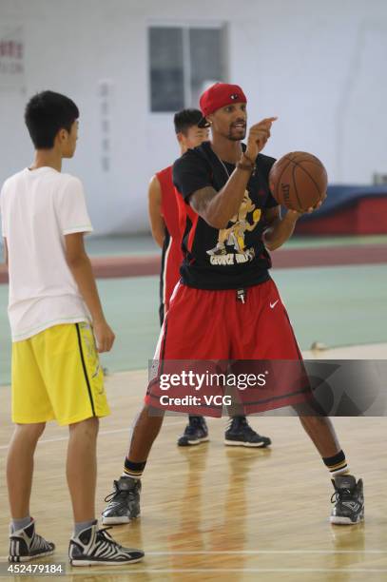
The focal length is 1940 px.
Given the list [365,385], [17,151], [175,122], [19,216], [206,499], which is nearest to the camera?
[19,216]

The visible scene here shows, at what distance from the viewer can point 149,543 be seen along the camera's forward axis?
23.2 ft

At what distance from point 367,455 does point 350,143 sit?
1315 inches

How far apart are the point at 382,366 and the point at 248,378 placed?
626 centimetres

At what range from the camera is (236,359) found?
750 centimetres

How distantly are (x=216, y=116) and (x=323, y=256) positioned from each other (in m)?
22.5

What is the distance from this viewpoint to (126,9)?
3897 cm

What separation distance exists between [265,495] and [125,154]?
31.5 m

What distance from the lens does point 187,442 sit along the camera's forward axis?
10.1 metres

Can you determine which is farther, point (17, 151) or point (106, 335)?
point (17, 151)

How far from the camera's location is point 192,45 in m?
40.2

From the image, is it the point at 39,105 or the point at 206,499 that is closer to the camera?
the point at 39,105

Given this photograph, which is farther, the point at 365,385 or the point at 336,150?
the point at 336,150

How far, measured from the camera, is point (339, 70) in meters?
42.2

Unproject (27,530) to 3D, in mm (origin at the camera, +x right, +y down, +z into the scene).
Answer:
(-573, 824, 6697)

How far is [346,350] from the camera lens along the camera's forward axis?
15.1 metres

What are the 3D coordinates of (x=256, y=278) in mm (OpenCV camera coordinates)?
(245, -50, 7587)

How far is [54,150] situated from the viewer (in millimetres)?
6496

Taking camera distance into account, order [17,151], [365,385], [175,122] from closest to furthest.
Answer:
[175,122] → [365,385] → [17,151]

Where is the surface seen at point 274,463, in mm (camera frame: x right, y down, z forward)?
(386, 824, 9280)

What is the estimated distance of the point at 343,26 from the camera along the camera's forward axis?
42.0 meters

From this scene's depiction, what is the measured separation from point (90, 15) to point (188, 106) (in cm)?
323

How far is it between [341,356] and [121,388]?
2.24m
